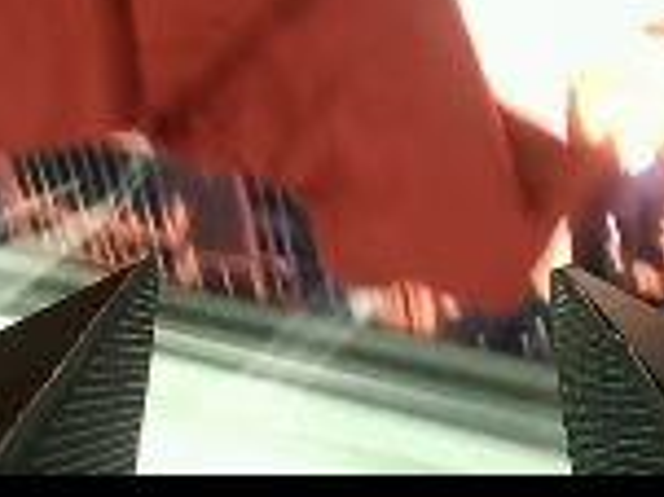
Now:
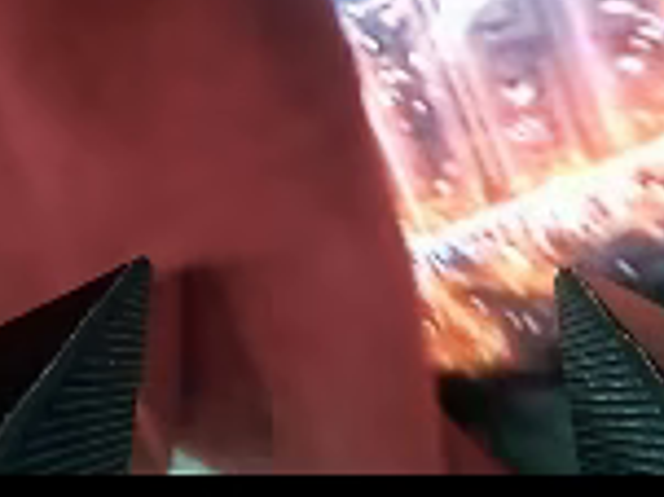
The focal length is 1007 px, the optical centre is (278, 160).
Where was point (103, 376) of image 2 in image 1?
on the gripper
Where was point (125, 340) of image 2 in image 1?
on the gripper
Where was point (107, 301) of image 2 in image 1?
on the gripper
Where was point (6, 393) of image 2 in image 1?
on the gripper
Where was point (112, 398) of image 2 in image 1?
on the gripper
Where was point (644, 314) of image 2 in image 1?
on the gripper
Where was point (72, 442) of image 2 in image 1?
on the gripper
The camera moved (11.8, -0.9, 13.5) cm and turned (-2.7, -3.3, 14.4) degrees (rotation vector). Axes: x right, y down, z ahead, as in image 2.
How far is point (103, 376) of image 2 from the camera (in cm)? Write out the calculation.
Same point in image 1: it moves with the camera, so can't triangulate
Depth by eye: about 15.5 cm
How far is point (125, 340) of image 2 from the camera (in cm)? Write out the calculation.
Same point in image 1: it moves with the camera, so can't triangulate
Depth by eye: about 16.2 cm
